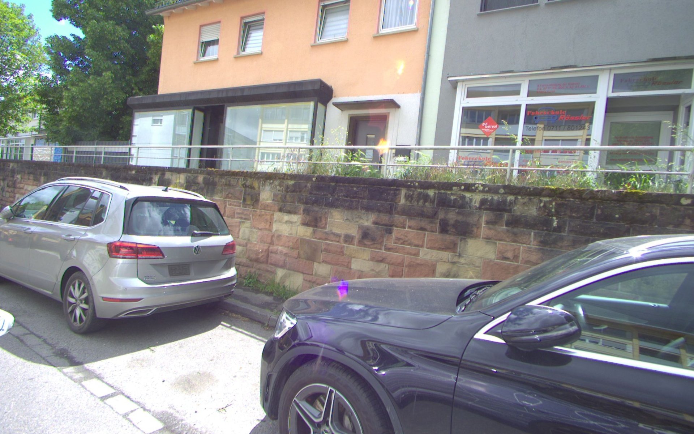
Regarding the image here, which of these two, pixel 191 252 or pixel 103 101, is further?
pixel 103 101

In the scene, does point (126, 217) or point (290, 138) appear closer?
point (126, 217)

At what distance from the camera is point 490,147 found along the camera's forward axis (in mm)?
4182

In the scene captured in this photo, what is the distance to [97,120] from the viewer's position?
1436cm

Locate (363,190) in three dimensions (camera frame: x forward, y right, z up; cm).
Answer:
(485, 20, 47)

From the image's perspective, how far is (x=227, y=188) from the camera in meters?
6.30

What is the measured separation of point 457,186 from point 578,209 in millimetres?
1238

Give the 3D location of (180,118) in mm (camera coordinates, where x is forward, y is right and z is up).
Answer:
(12270, -5798, 3566)

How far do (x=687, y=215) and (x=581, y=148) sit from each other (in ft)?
3.49

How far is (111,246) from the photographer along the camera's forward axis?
3.57 metres

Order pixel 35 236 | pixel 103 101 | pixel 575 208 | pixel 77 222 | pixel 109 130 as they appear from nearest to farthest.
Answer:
pixel 575 208 < pixel 77 222 < pixel 35 236 < pixel 103 101 < pixel 109 130

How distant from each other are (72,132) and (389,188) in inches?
664

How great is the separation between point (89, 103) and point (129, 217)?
13580 mm

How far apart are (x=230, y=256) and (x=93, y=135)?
1538cm

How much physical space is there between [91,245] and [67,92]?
17213 millimetres

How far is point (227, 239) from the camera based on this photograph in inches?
180

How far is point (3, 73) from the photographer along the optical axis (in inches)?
777

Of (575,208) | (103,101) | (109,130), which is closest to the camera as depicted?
(575,208)

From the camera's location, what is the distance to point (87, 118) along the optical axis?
14648 mm

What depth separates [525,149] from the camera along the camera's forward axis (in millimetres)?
4013

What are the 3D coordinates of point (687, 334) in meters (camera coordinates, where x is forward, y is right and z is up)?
(2.38, 2.26, -0.69)

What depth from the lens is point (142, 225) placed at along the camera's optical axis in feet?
12.0

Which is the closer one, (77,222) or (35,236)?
(77,222)
